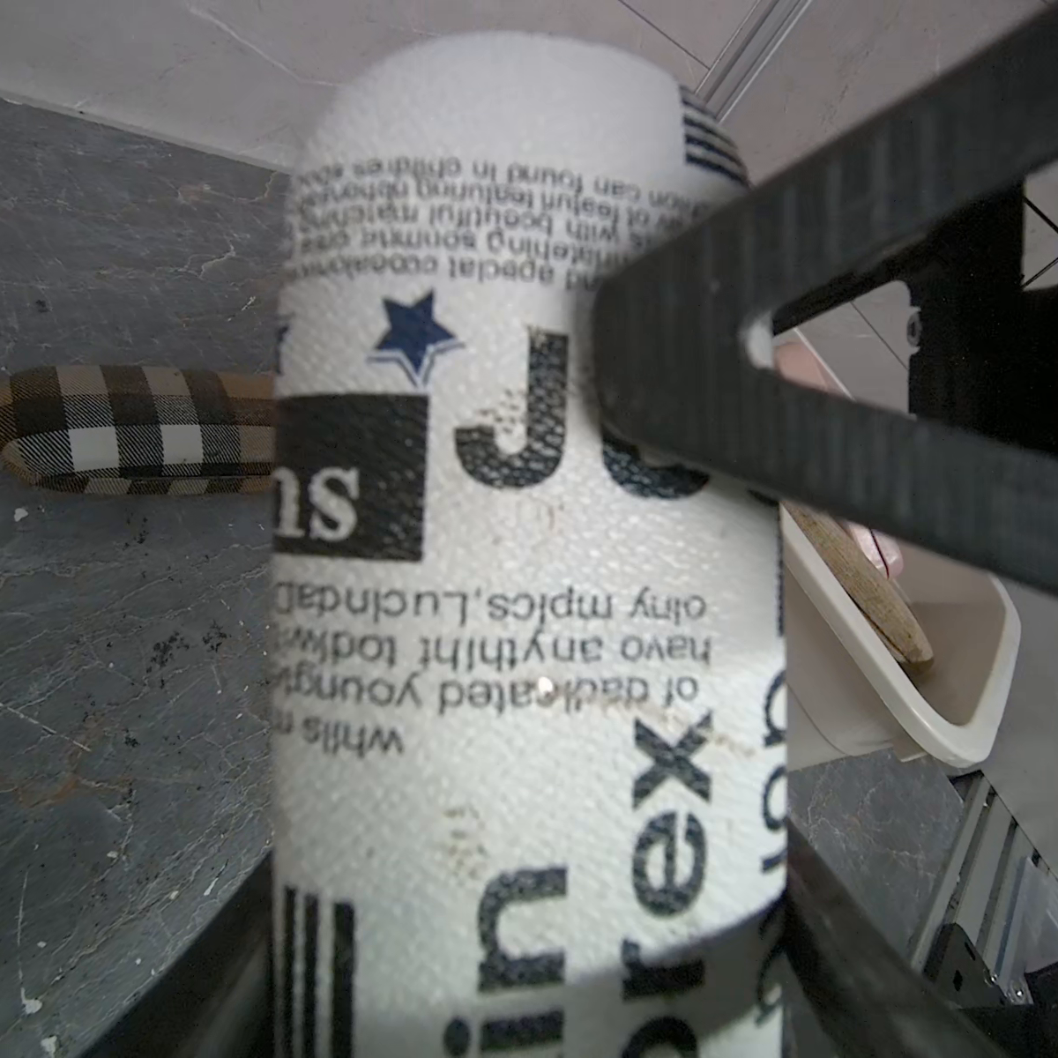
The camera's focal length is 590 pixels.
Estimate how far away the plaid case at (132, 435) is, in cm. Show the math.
Actual size ≈ 5.8 cm
Edge pixels: (132, 367), (132, 494)
Size in pixels = 494 - 367 = 127 px
Distance = focal length × actual size / size in pixels = 590 × 5.8 / 127 = 26.9 cm
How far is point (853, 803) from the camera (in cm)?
46.6
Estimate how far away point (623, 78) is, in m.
0.069
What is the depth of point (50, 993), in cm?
18.8
